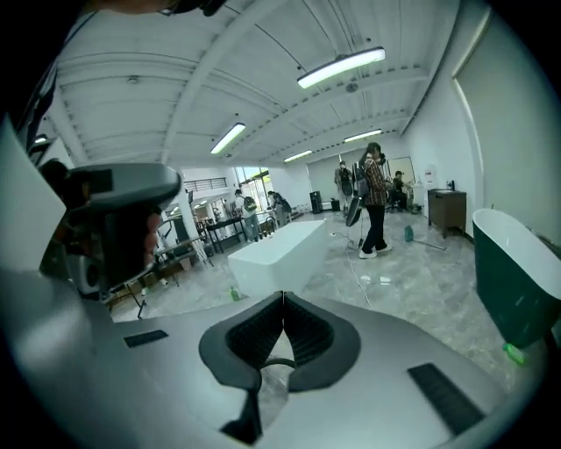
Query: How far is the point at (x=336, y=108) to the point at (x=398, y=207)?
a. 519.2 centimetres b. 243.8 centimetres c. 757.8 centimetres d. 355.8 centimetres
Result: d
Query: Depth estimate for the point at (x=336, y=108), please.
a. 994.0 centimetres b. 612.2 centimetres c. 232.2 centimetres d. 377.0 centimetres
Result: c
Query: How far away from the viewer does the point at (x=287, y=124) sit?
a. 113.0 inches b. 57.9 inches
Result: a
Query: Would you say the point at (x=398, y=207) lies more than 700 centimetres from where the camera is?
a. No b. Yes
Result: a
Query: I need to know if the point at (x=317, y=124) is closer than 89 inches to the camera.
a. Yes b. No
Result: b
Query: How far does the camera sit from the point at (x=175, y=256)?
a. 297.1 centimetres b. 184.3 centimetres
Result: a
